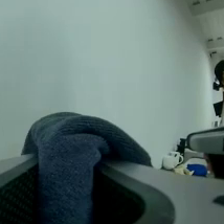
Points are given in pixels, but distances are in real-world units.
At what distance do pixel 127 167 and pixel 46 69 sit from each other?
0.382m

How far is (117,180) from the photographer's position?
0.083m

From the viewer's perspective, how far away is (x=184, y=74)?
5.272 feet

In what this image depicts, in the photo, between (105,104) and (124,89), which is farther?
(124,89)

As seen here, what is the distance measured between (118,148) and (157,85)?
97.4 centimetres

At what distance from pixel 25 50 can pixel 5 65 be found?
0.069 m

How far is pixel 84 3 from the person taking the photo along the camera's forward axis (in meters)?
0.491

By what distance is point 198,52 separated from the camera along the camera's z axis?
2.415 m

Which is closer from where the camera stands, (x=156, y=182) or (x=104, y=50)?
(x=156, y=182)

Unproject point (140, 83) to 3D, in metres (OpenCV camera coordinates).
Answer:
(0.153, -0.146, 0.842)

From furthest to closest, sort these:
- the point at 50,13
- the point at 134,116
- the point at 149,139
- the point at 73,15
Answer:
the point at 149,139 > the point at 134,116 > the point at 73,15 > the point at 50,13

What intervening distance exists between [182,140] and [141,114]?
749 millimetres

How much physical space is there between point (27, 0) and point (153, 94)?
32.71 inches

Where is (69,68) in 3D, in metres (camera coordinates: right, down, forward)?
(-0.128, -0.134, 0.465)

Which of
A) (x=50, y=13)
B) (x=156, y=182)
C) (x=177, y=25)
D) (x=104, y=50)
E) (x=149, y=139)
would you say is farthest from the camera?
(x=177, y=25)

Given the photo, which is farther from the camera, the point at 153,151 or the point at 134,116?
the point at 153,151

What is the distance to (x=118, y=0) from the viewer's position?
26.41 inches

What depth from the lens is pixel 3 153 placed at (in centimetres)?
32.7

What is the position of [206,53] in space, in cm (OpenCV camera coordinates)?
(219.3, -117.3, 337.6)

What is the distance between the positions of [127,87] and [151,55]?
35.9 centimetres

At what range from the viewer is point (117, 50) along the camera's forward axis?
66.7 cm

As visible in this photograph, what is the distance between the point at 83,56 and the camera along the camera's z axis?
0.508m

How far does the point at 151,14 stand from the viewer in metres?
0.979
